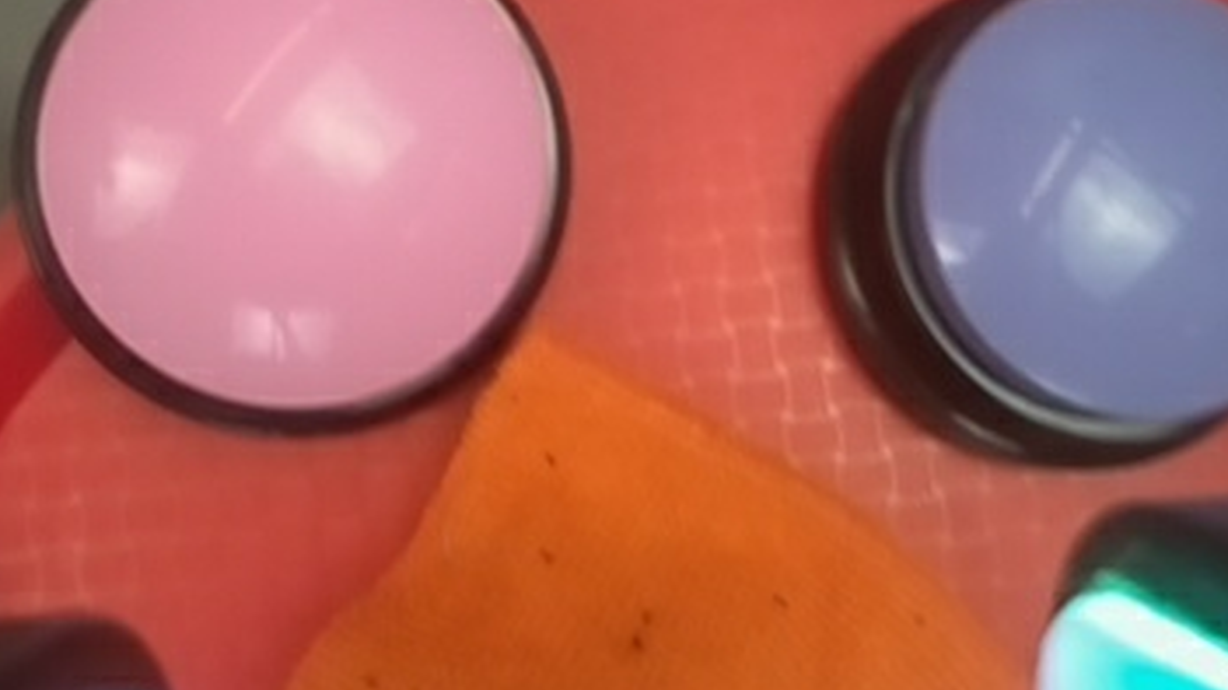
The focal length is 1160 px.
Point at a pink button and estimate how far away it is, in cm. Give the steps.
Position in the image: (288, 159)
Edges: (56, 299), (527, 22)
Span in pixels = √((527 − 56)² + (299 − 22)²) = 546 px
Actual span ≈ 7.8 cm
Distance = focal length × actual span ÷ span in pixels = 1160 × 7.8 ÷ 546 = 16.6 cm
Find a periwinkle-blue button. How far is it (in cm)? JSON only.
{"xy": [1128, 197], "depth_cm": 17.5}
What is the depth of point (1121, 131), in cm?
17.6
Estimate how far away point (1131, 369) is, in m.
0.175
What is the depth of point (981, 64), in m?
0.177
